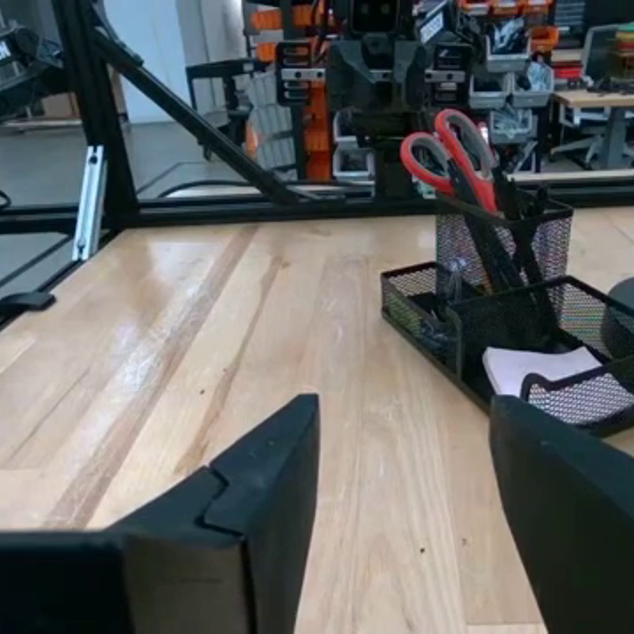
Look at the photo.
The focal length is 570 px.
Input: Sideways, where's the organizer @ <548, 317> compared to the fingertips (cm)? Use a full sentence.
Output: Centering the tool tip on the organizer @ <548, 317> calls for a sideways translation of 13.2 centimeters to the right.
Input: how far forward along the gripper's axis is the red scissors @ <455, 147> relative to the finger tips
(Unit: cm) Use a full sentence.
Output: Along the tool axis, the red scissors @ <455, 147> sit beyond the tool tip by 36.3 centimeters.
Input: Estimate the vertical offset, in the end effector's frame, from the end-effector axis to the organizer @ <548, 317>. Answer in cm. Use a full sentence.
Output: In the gripper's frame, the vertical correction needed to align with the organizer @ <548, 317> is 8.7 centimeters down.
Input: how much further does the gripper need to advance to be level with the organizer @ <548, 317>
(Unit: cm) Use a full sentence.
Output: Along the gripper's pointing direction, the organizer @ <548, 317> lies ahead of the fingertips by 28.6 centimeters.
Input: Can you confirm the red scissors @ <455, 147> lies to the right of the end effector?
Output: yes
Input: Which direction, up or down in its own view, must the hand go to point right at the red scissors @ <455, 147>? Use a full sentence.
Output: For the fingers to point right at the red scissors @ <455, 147>, the wrist-cam view says move up.
